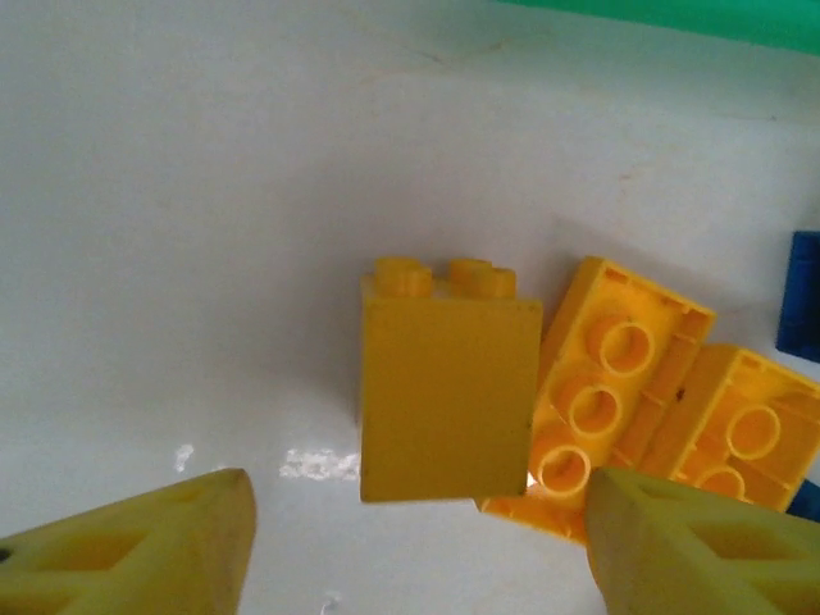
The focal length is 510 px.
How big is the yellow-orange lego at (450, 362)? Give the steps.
Physical size ≈ 4.9 cm
Opposite edges: (449, 497), (452, 262)
Size in pixels = √((452 − 449)² + (497 − 262)²) = 235 px
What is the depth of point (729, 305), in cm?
12.7
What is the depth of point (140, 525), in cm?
7.1
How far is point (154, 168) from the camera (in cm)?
10.4
